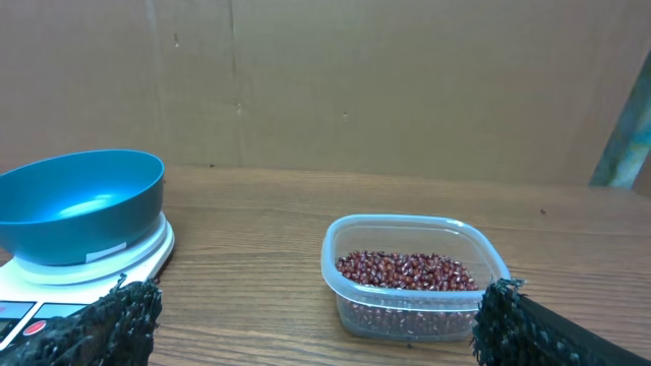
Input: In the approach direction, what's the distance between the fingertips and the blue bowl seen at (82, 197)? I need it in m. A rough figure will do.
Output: 0.28 m
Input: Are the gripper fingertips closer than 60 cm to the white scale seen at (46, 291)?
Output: Yes
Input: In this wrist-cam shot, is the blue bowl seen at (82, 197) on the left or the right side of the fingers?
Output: Left
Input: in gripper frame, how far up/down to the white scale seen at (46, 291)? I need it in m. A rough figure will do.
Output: Down by 0.15 m
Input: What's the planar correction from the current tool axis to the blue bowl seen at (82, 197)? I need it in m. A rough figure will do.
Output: Left by 0.30 m, down by 0.11 m
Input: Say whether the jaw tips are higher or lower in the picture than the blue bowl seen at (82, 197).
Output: Lower
